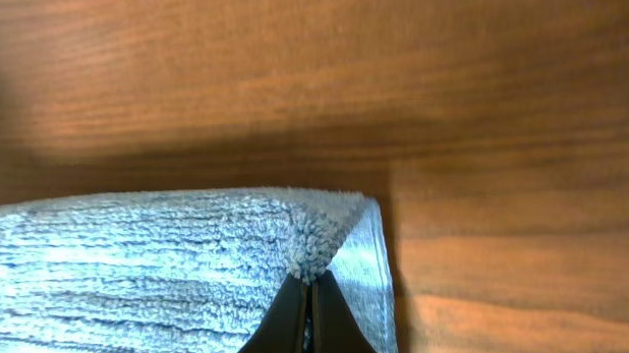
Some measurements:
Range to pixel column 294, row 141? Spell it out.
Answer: One hundred sixty-three millimetres
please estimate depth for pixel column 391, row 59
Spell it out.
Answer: One hundred forty-nine millimetres
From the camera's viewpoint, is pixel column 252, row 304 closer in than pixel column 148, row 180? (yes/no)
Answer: Yes
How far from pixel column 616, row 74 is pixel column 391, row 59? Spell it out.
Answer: Eighty-three millimetres
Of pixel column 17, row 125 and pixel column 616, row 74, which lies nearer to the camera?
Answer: Pixel column 616, row 74
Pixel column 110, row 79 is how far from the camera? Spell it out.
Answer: One hundred ninety-nine millimetres
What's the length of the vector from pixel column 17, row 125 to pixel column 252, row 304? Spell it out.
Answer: Two hundred twenty-four millimetres
